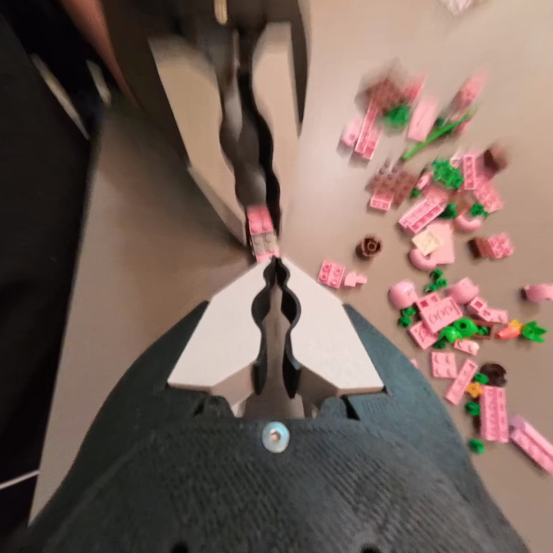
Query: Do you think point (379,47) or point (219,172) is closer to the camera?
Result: point (219,172)
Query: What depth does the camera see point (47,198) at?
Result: 162 millimeters
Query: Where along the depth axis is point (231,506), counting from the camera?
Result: 41 millimeters
